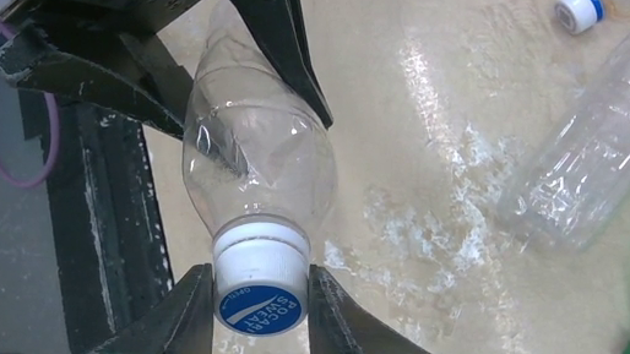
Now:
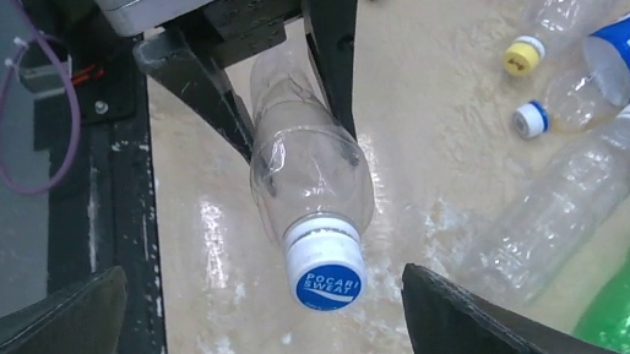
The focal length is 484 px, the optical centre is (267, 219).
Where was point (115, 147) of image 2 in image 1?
[104, 123]
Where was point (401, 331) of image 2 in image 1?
[433, 290]
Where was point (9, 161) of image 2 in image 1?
[4, 154]
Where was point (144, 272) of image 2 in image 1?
[150, 255]
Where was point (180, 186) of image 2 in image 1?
[175, 156]
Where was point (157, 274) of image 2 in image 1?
[164, 256]
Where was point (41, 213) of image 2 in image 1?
[42, 205]
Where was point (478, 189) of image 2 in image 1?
[516, 109]
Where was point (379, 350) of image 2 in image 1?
[409, 314]
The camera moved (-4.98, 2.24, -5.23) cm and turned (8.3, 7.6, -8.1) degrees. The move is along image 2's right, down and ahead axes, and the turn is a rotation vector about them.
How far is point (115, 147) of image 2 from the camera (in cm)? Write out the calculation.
Same point in image 1: (104, 123)
Lens distortion: small
Corrected for the turn = (104, 123) rotated by (-8.3, -7.6, 8.1) degrees = (44, 164)
Disparity in x = 44 - 115 = -71 px
Pixels from centre = 44 - 267 = -223 px
Depth = (focal length * move right - pixels from centre * move ahead) / disparity = (484 * (-4.98) - (-223) * (-5.23)) / (-71) = (-2410.32 - 1166.29) / (-71) = -3576.61 / (-71) = 50.4 cm
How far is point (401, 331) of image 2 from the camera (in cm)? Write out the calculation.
Same point in image 1: (433, 290)
Lens distortion: small
Corrected for the turn = (433, 290) rotated by (-8.3, -7.6, 8.1) degrees = (352, 378)
Disparity in x = 352 - 401 = -49 px
Pixels from centre = 352 - 267 = 85 px
Depth = (focal length * move right - pixels from centre * move ahead) / disparity = (484 * (-4.98) - 85 * (-5.23)) / (-49) = (-2410.32 - (-444.55)) / (-49) = -1965.77 / (-49) = 40.1 cm
